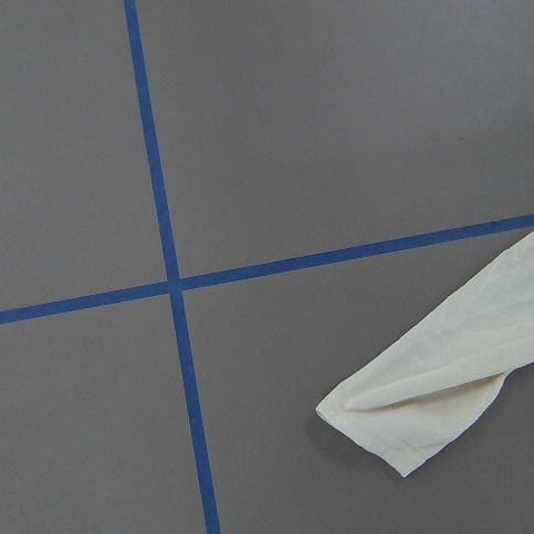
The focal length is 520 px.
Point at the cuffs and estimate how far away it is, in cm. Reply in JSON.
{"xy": [391, 441], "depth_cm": 37.8}
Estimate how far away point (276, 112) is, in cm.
43.7
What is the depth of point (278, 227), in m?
0.419
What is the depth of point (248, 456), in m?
0.386
